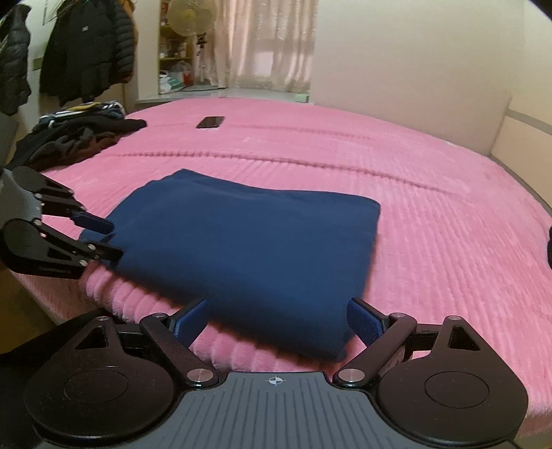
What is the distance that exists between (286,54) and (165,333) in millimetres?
2389

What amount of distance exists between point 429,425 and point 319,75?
1.608 metres

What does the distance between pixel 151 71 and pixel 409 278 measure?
2320 millimetres

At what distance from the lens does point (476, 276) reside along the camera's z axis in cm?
30.6

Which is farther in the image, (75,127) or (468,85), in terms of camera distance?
(468,85)

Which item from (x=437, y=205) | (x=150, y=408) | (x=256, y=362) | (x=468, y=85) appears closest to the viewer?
(x=150, y=408)

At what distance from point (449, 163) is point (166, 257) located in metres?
0.942

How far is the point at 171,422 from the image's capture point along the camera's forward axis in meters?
0.040

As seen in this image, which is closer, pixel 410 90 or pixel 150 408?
pixel 150 408

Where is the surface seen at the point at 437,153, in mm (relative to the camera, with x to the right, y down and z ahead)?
(626, -334, 831)

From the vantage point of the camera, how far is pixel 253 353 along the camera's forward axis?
7.53 inches

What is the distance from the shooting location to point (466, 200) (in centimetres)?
51.6

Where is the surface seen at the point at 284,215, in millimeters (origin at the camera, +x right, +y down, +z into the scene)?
(8, -29, 305)

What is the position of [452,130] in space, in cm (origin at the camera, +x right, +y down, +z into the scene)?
(96.7, -60.0, 109.5)

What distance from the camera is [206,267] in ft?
0.754

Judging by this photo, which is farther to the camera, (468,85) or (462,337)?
(468,85)

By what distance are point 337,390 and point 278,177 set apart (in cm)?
48.1

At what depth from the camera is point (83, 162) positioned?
506mm

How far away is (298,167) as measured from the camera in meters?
0.557

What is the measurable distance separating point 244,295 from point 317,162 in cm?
45.0

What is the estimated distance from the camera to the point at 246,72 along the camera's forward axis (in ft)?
6.542

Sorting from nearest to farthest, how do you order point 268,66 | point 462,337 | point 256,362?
point 462,337 → point 256,362 → point 268,66

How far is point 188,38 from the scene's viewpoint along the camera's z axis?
1.770 meters
